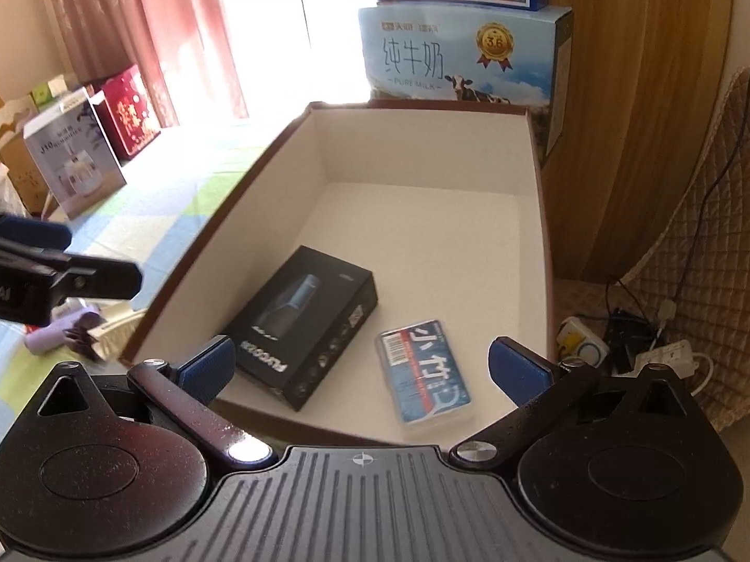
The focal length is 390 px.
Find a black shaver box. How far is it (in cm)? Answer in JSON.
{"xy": [305, 323], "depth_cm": 29.5}
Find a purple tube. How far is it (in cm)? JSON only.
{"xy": [58, 331], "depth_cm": 35.4}
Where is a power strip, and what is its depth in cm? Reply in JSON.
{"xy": [670, 355], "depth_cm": 46.0}
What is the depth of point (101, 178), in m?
0.562
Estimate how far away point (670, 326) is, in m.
0.538
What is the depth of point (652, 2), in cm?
39.0
